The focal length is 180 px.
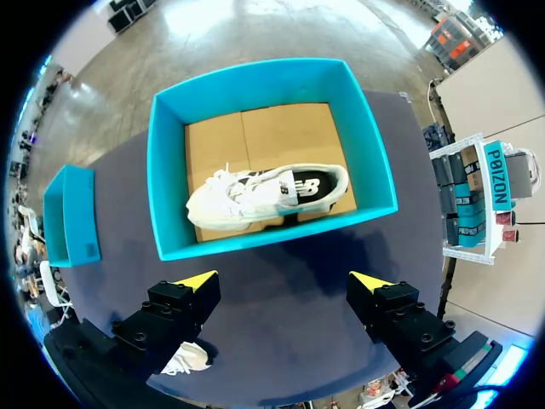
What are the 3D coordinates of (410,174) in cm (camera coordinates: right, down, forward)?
(34.5, -9.6, 39.5)

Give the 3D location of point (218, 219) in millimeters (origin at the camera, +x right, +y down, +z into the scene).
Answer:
(-111, 16, 287)

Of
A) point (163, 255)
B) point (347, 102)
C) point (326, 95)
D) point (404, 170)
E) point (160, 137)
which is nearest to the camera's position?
point (163, 255)

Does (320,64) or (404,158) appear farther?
(404,158)

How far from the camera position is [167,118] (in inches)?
10.52

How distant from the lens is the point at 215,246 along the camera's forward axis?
0.234m

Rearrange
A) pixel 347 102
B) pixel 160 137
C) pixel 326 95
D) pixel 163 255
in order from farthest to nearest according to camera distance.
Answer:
pixel 326 95
pixel 347 102
pixel 160 137
pixel 163 255

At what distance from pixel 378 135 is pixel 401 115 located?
0.307 meters

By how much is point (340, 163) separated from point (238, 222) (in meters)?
0.250

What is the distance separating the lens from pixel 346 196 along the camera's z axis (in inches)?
14.72

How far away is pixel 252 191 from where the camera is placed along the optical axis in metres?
0.271

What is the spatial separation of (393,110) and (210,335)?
0.804 metres

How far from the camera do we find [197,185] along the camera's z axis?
35.3 cm

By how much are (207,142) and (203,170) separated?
0.066 m

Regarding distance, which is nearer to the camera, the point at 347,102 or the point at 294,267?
the point at 347,102

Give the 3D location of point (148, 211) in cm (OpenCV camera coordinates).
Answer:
(-33.3, 0.5, 34.8)

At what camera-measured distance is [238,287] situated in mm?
357

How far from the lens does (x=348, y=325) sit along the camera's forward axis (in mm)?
369

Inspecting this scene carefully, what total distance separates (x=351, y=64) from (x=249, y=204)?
6.144 ft

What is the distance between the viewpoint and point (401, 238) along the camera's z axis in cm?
38.5

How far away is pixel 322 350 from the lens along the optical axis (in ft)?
1.189

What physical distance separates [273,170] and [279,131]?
155 millimetres

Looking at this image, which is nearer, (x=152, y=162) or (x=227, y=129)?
(x=152, y=162)
